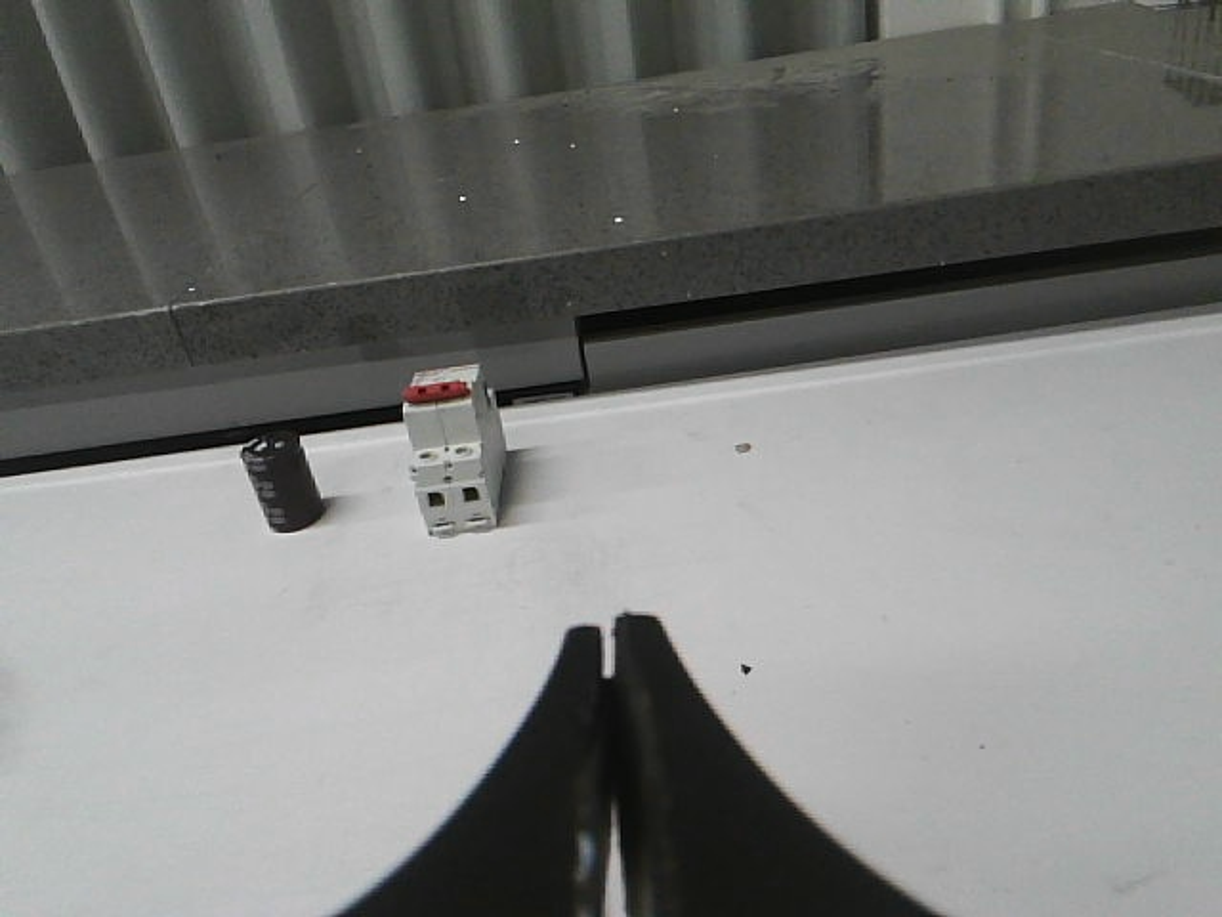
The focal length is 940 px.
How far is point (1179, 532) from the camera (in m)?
0.40
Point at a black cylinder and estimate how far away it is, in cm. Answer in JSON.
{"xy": [273, 457], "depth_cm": 47.7}
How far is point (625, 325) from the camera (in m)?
0.59
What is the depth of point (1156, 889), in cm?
26.3
